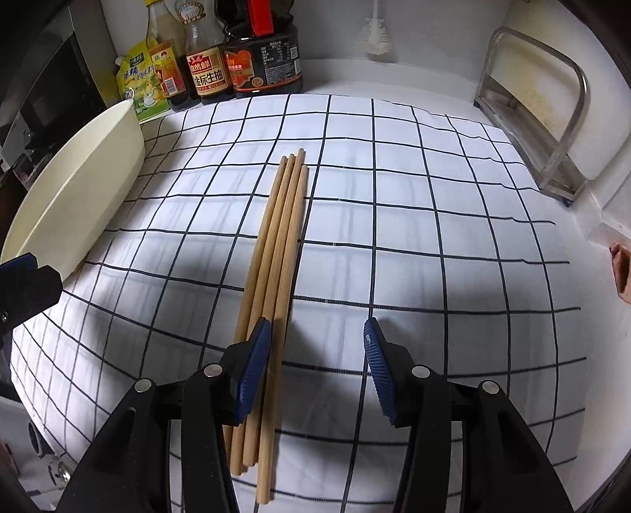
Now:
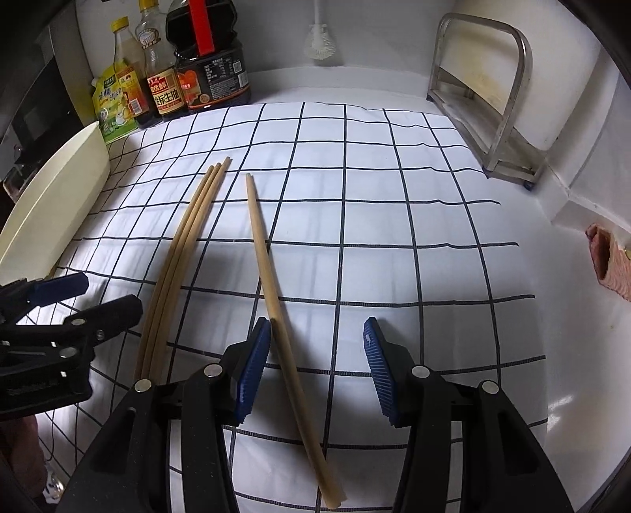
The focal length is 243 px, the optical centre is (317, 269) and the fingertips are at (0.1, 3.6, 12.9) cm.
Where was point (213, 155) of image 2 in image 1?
[282, 145]
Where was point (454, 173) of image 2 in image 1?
[519, 190]
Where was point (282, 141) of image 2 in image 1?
[358, 138]
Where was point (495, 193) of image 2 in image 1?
[545, 210]
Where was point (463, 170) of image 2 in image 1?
[526, 189]
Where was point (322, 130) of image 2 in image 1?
[393, 131]
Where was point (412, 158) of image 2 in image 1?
[483, 172]
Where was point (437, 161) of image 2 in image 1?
[503, 178]
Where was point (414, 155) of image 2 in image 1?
[484, 169]
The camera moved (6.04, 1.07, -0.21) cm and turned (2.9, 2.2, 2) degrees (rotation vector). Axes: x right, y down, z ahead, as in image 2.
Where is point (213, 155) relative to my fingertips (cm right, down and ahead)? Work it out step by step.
Same point in image 1: (282, 145)
Lens distortion: too large to triangulate
Estimated depth ≈ 21.4 cm
Right of the camera ≈ -10.6 cm
Down from the camera ≈ -11.7 cm
Offset = (right, down, depth) − fingertips = (-10.6, -11.7, 21.4) − (0.1, 3.6, 12.9) = (-10.7, -15.3, 8.5) cm
Between the fingers? no
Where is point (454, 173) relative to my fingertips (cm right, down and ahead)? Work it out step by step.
Same point in image 1: (519, 190)
Lens distortion: too large to triangulate
Estimated depth ≈ 16.8 cm
Right of the camera ≈ 11.5 cm
Down from the camera ≈ -8.0 cm
Offset = (right, down, depth) − fingertips = (11.5, -8.0, 16.8) − (0.1, 3.6, 12.9) = (11.4, -11.6, 3.9) cm
Between the fingers? no
